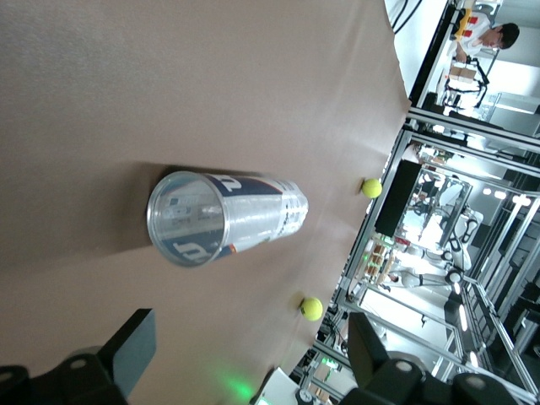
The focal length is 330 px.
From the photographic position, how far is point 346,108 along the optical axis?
646mm

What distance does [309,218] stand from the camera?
27.96 inches

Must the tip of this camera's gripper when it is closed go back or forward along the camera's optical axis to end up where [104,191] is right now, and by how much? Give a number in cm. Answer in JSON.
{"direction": "forward", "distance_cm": 6.2}

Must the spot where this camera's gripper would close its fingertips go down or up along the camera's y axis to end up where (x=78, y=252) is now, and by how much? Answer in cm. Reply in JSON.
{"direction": "up", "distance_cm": 3.0}

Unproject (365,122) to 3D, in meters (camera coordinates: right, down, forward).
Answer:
(0.239, -0.214, 0.836)

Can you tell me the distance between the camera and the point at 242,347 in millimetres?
637

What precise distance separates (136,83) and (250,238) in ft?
0.500

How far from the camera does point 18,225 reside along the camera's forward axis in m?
0.185

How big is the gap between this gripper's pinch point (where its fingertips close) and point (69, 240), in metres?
0.141

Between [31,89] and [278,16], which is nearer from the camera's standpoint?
[31,89]

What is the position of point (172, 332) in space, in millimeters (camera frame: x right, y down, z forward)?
(-117, 148, 380)

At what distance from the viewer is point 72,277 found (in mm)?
230

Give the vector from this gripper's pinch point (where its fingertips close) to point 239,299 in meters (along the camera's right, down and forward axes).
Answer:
(-0.043, 0.086, 0.358)

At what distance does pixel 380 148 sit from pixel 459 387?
1173 mm

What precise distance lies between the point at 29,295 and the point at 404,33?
0.954 m

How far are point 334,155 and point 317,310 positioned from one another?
50.6cm

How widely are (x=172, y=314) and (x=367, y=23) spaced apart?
0.559m

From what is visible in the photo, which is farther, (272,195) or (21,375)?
(272,195)

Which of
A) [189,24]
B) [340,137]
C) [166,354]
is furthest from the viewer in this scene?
[340,137]

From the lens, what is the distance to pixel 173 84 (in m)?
0.245

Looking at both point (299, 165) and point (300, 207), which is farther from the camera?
point (299, 165)

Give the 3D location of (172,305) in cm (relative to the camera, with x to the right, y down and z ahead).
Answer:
(-11.0, 11.0, 35.9)

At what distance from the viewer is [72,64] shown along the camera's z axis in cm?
17.7

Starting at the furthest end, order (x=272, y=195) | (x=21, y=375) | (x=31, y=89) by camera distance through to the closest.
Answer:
1. (x=272, y=195)
2. (x=31, y=89)
3. (x=21, y=375)

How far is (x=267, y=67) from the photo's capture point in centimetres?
34.6

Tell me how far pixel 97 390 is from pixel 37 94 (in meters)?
0.155

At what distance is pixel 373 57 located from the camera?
0.677 meters
